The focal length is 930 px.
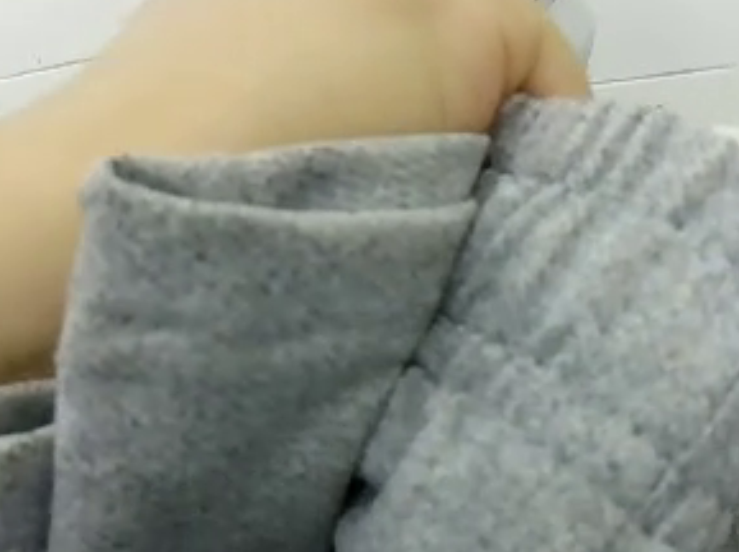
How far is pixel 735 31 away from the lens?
156.4 cm

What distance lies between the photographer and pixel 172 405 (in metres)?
0.088

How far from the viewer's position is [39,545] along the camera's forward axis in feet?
0.287

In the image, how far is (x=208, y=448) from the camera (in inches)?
3.50

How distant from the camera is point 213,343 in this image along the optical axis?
0.089 meters

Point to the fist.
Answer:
(323, 42)

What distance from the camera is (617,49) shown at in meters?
1.597

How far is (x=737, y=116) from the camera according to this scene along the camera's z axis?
5.309ft
